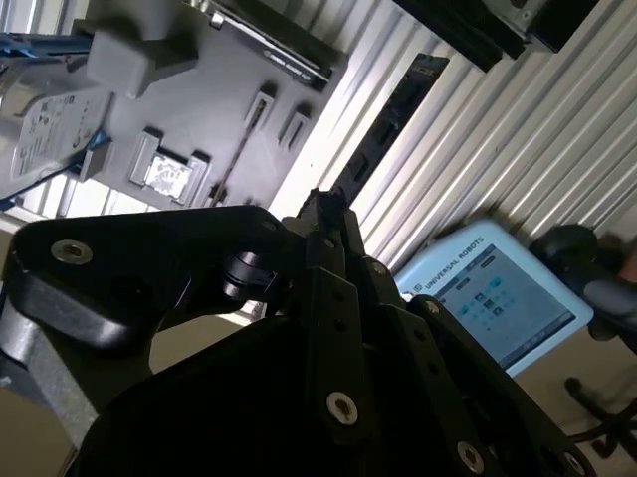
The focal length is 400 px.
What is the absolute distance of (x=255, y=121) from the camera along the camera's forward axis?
350mm

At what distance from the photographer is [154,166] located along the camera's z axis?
36.9 cm

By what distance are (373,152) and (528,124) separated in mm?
309

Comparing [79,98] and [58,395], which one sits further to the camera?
[79,98]

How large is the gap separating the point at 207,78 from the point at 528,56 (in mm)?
289

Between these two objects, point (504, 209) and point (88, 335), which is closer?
point (88, 335)

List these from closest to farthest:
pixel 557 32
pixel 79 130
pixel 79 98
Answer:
pixel 557 32 < pixel 79 98 < pixel 79 130

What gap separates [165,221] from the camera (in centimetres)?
9.1

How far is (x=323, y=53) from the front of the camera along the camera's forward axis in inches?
13.25

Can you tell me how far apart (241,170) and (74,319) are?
33.4 centimetres

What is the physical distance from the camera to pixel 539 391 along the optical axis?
175.6cm

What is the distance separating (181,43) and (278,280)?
0.300 meters

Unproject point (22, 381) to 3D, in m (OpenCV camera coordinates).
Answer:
(-0.057, 0.028, 0.076)

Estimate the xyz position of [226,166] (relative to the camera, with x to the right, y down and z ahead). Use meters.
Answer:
(-0.089, -0.070, 0.384)

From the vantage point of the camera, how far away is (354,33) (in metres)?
0.339

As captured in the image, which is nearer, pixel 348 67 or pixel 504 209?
pixel 348 67

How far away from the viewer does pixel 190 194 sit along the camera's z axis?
386 millimetres

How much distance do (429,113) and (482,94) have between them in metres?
0.052

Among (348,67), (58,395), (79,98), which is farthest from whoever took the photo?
(348,67)

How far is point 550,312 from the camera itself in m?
0.457

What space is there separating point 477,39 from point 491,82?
17.1 centimetres

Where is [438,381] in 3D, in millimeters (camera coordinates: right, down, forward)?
(24, 28, 77)

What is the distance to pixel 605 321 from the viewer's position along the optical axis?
762mm
